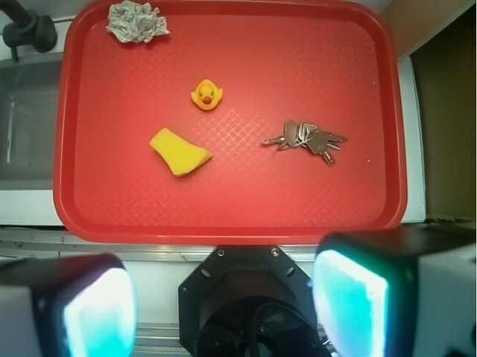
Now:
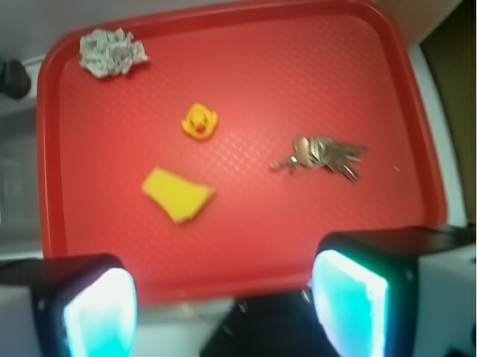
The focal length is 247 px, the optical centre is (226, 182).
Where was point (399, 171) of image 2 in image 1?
[371, 163]
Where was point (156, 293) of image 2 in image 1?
[149, 236]
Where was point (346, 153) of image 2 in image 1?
[327, 141]
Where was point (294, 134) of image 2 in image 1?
[286, 118]
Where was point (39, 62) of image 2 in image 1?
[69, 21]
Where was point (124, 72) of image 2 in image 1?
[145, 42]
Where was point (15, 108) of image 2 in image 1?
[38, 59]
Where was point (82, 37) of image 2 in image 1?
[112, 5]
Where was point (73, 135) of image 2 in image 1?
[93, 91]
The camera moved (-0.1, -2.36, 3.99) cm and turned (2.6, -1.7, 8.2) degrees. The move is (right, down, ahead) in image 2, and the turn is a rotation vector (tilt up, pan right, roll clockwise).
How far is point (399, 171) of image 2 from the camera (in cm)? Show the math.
Same point in image 1: (371, 163)
Lens distortion: too large to triangulate
Estimated depth ~ 24.6 cm
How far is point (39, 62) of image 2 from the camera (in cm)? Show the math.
Same point in image 1: (69, 21)
Lens distortion: too large to triangulate
Estimated depth ~ 27.0 cm
